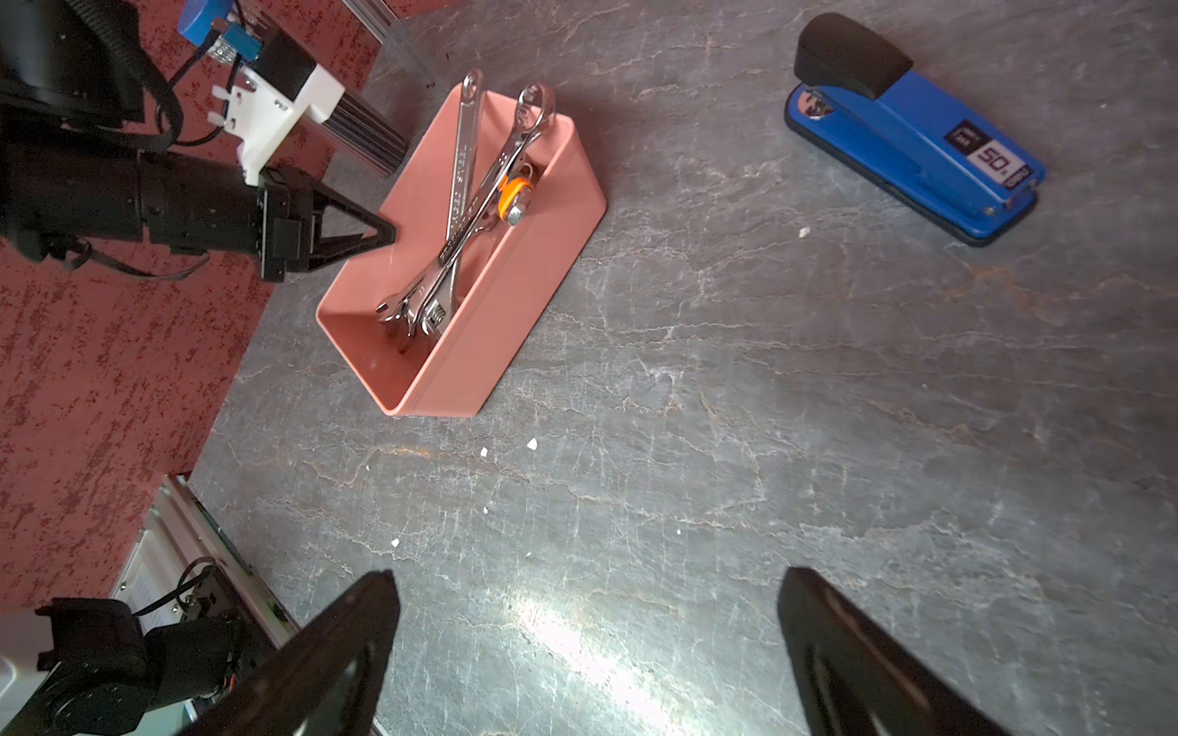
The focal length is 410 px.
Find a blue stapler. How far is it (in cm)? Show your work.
Pixel: (865, 108)
Endpoints: (796, 56), (1030, 210)
Size in the image = √((1030 − 796)² + (210 − 56)²) = 280 px
Actual size ≈ 15.0 cm
Distance = focal length × actual size ÷ size in the image = 410 × 15.0 ÷ 280 = 22.0 cm
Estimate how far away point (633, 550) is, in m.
0.27
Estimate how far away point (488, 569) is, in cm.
31.6
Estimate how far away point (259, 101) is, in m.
0.27
